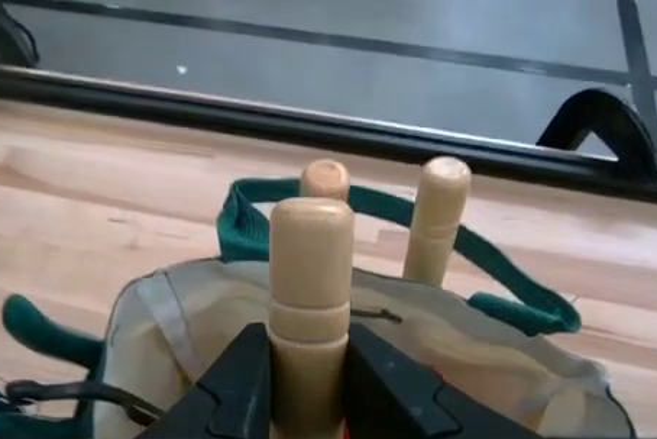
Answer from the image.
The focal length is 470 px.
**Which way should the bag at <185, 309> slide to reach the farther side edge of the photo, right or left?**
right

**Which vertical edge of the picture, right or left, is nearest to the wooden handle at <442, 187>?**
right

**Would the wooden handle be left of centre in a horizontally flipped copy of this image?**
yes

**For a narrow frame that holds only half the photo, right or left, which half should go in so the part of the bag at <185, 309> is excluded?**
right

